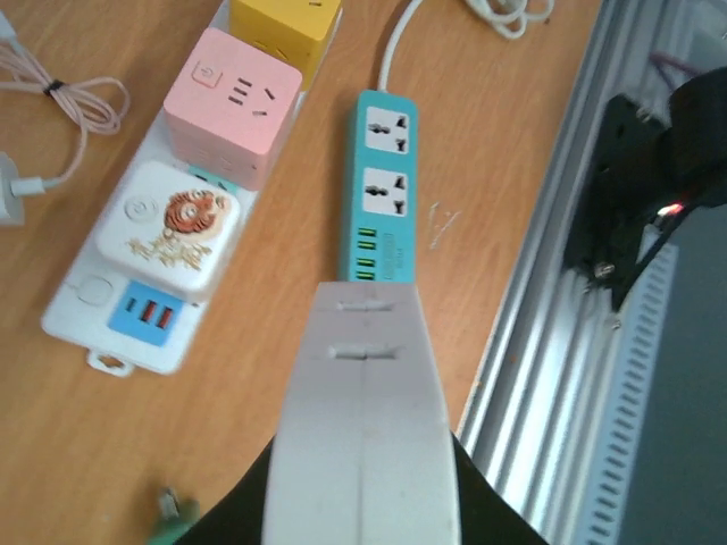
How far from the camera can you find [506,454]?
0.346 meters

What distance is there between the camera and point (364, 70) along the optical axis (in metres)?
0.371

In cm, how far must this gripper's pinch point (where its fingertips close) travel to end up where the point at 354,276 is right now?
21.1

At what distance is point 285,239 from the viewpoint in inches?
12.80

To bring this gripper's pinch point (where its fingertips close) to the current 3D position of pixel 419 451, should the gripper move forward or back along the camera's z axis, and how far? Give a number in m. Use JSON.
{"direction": "back", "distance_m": 0.042}

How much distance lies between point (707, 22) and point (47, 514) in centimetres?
77.8

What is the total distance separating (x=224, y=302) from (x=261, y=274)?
32 mm

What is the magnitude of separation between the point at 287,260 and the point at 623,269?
297 millimetres

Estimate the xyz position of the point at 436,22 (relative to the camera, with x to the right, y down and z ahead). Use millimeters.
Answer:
(70, -225, 403)

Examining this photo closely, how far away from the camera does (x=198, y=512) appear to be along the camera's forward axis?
270 millimetres

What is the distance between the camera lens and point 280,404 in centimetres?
30.3

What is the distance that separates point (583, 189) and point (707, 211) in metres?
0.161

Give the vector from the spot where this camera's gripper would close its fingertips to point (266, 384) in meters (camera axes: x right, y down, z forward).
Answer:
(-0.064, 0.045, 0.207)

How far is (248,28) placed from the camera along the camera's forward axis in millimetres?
270

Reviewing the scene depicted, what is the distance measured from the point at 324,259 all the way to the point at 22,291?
192 mm

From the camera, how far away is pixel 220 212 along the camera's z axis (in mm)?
227

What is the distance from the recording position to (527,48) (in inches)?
16.98

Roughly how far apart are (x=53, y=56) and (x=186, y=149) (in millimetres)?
136

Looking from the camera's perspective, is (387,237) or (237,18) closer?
(237,18)

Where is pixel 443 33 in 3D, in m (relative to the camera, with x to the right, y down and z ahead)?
(0.076, -0.215, 0.403)

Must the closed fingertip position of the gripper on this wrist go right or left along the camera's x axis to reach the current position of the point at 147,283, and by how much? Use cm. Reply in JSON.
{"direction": "left", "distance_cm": 11.6}

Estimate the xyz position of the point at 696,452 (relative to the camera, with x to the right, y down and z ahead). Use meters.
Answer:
(0.303, 0.165, 0.396)

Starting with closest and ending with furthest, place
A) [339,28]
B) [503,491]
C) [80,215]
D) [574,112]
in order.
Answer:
[80,215] → [503,491] → [339,28] → [574,112]

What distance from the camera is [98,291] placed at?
256mm

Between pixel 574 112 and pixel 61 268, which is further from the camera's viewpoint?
pixel 574 112

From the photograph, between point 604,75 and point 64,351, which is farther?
point 604,75

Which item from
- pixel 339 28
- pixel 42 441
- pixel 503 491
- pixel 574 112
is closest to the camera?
pixel 42 441
